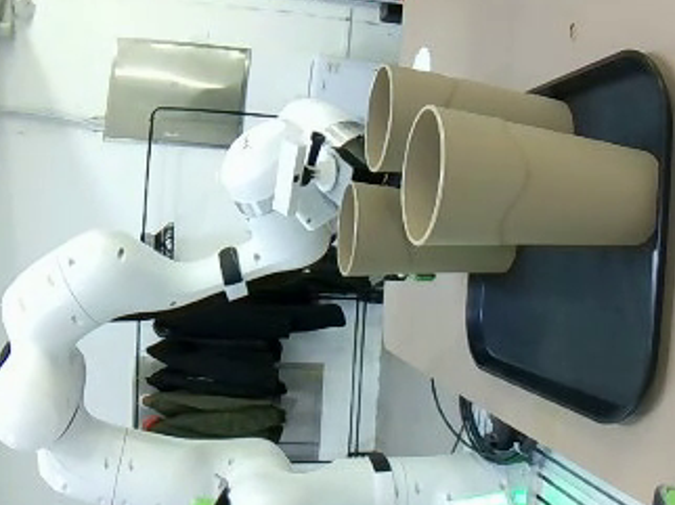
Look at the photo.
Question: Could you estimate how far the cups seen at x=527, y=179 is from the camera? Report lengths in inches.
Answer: 17 inches

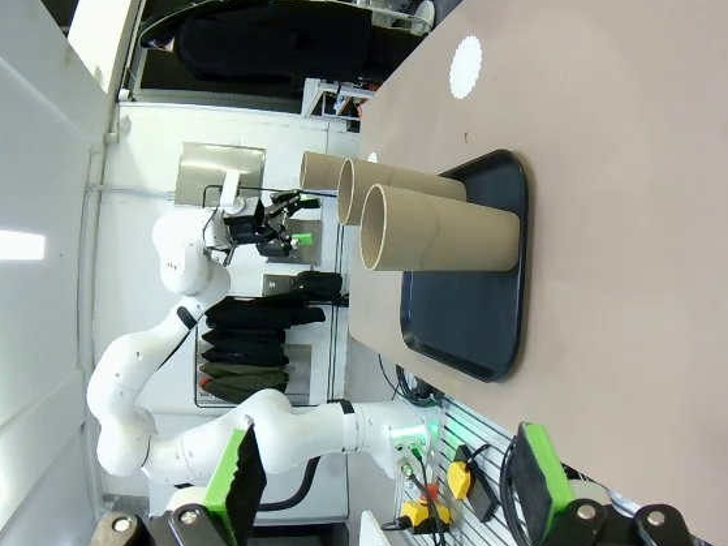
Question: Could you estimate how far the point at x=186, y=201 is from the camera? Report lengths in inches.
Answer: 160 inches

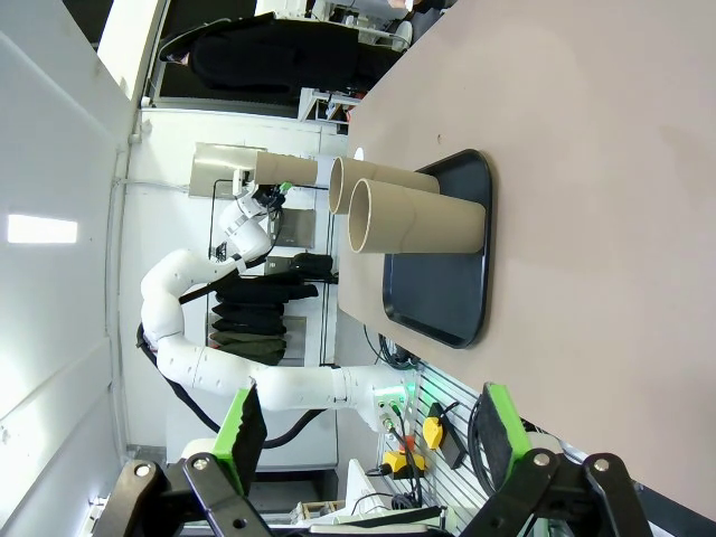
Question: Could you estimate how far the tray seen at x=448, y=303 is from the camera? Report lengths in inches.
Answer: 22 inches

